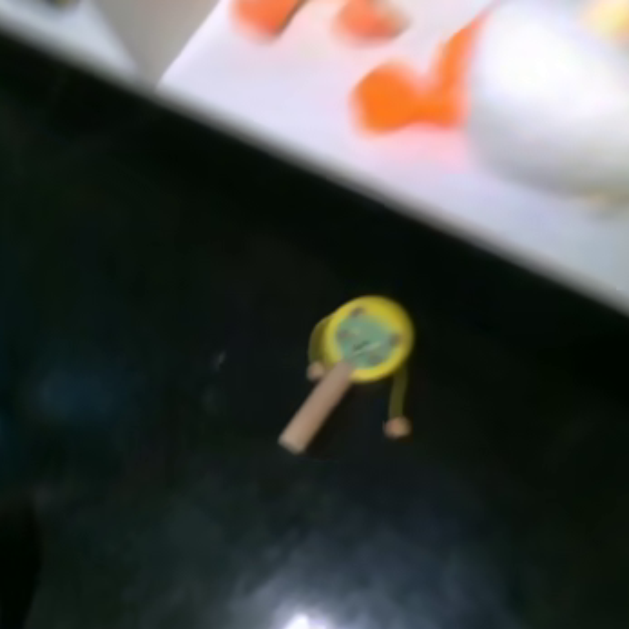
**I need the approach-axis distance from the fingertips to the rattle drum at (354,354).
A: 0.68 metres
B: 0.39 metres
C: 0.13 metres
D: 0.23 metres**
D

